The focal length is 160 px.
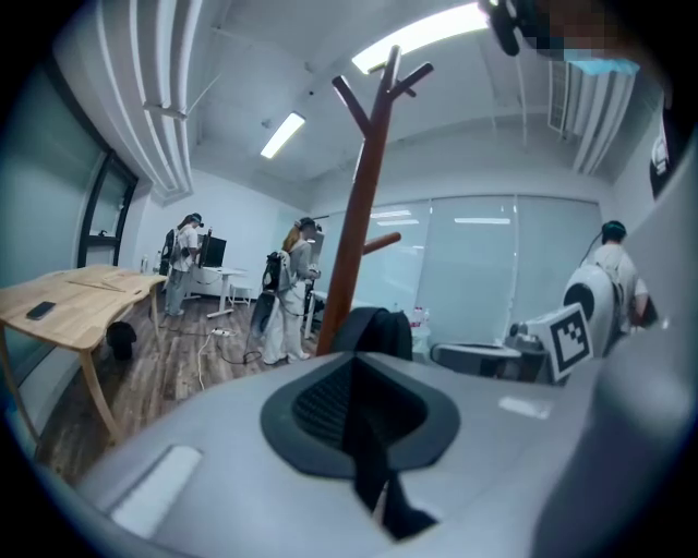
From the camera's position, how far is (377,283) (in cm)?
256.7

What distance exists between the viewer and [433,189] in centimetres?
221.0

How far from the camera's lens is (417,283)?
216.2cm

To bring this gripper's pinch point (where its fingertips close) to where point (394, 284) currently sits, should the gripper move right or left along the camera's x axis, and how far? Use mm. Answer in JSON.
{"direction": "right", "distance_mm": 635}

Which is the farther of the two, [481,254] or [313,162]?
[313,162]

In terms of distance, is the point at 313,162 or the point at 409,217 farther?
the point at 313,162

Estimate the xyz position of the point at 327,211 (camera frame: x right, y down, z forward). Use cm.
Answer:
(-55.9, -153.3, 382.0)

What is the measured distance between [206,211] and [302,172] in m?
2.474

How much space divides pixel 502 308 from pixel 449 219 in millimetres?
1315

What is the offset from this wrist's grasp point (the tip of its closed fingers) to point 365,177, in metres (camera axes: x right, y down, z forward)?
(0.012, -0.186, 0.093)

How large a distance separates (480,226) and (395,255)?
1.248 m

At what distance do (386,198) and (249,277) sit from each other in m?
3.364

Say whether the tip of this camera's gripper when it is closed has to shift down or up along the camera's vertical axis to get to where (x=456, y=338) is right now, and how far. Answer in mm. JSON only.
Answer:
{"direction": "down", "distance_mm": 706}

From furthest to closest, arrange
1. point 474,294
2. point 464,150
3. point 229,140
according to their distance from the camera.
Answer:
1. point 229,140
2. point 464,150
3. point 474,294

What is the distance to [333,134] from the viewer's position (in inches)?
96.42

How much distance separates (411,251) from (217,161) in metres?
4.285

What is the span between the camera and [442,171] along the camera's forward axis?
84.14 inches

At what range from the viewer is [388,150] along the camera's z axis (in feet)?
9.367

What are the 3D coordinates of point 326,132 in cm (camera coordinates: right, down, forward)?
(-43.5, -257.3, 239.7)

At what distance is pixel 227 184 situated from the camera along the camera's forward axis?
2.797 m

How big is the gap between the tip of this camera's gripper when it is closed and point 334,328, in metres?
0.097

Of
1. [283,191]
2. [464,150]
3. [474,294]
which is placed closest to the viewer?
[474,294]

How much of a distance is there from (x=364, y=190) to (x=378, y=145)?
0.271ft

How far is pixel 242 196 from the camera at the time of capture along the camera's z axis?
10.122ft

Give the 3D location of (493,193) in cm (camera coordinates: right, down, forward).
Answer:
(187.7, -107.7, 162.8)

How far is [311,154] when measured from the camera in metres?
3.058

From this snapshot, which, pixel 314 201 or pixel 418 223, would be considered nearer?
pixel 418 223
